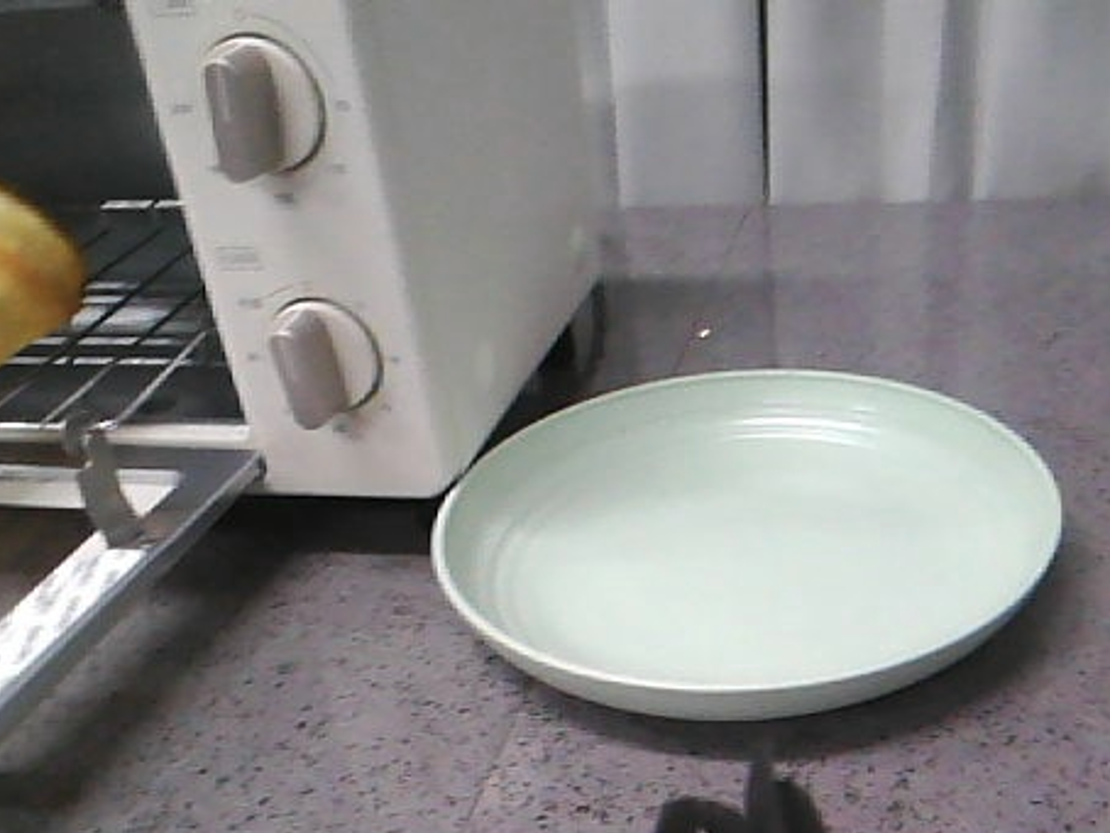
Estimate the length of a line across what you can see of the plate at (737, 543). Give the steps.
Real size ≈ 18.7 cm
Edge pixels: (433, 545), (1054, 545)
Apparent size = 1054 − 433 = 621 px
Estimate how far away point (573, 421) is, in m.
0.44
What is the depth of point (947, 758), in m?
0.32
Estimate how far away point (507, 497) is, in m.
0.41
